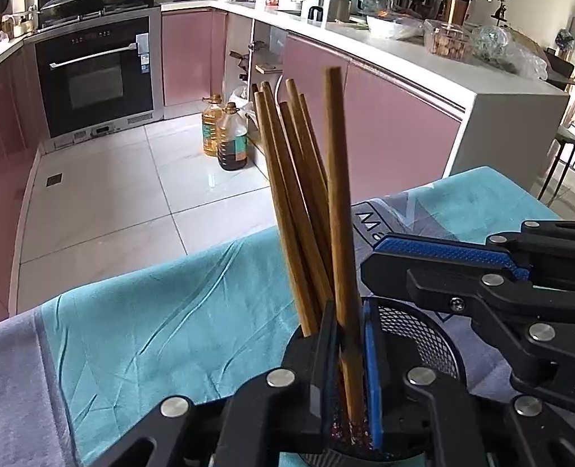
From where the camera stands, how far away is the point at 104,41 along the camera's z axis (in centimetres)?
162.4

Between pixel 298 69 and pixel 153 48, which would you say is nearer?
pixel 298 69

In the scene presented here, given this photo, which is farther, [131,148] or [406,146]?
[131,148]

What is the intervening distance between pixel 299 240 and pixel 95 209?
1.628 m

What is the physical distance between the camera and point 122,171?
1.711 m

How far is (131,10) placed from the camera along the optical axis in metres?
1.590

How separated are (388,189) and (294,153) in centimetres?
78.1

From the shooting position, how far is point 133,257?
129.0 centimetres

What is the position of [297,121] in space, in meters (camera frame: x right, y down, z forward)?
(0.003, -0.051, 0.154)

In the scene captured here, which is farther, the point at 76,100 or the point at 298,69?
the point at 76,100

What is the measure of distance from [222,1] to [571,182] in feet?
11.626

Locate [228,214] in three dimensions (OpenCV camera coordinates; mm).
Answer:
(-260, -82, 1506)

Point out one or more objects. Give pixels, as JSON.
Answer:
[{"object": "black mesh cup", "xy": [426, 342]}, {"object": "wooden chopstick", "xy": [342, 218]}]

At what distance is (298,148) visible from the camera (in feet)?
0.508

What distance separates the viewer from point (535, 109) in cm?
68.7

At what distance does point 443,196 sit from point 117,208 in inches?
58.56

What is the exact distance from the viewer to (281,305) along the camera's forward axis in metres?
0.285

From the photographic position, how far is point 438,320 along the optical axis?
0.275m
